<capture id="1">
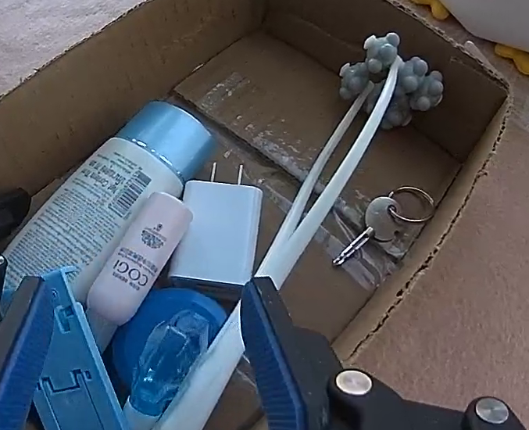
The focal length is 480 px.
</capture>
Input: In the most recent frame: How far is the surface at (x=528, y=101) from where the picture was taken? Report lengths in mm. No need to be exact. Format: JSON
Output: {"estimate_mm": 300}
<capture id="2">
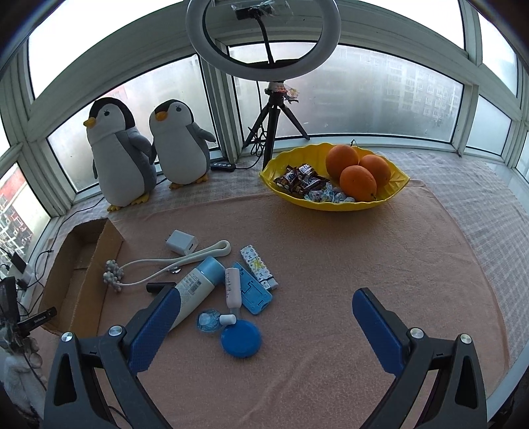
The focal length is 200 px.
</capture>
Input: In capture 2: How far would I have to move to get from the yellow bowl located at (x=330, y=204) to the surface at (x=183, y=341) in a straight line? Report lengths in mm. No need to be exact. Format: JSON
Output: {"estimate_mm": 296}
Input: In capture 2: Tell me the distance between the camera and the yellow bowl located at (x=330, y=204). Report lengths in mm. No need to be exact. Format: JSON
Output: {"estimate_mm": 304}
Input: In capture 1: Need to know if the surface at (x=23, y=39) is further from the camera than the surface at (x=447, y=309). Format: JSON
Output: {"estimate": true}
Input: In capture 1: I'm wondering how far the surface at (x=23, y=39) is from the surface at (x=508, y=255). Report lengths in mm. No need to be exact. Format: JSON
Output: {"estimate_mm": 335}
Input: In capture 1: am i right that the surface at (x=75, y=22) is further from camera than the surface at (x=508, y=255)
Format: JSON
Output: {"estimate": true}
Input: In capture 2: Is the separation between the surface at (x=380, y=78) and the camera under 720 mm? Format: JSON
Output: {"estimate": true}
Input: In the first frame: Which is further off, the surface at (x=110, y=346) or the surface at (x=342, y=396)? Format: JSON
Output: {"estimate": "surface at (x=110, y=346)"}
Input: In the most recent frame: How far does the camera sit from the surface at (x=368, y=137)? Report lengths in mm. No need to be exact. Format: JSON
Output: {"estimate_mm": 540}
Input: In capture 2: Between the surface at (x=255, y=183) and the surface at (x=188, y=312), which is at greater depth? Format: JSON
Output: {"estimate": "surface at (x=255, y=183)"}
